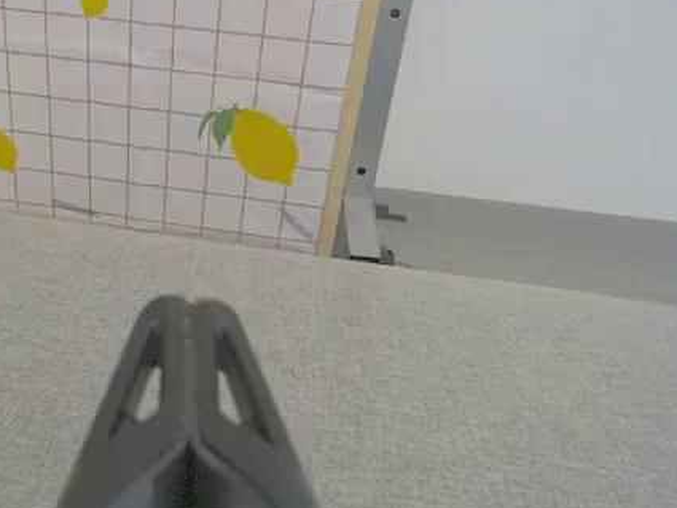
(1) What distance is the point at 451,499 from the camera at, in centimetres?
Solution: It's about 30.6 centimetres away.
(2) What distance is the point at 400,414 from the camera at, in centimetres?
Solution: It's about 34.0 centimetres away.
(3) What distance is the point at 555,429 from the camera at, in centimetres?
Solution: It's about 35.5 centimetres away.
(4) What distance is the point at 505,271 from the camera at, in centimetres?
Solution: It's about 113.8 centimetres away.
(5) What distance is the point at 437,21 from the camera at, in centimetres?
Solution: It's about 102.9 centimetres away.
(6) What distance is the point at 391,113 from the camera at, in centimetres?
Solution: It's about 109.0 centimetres away.
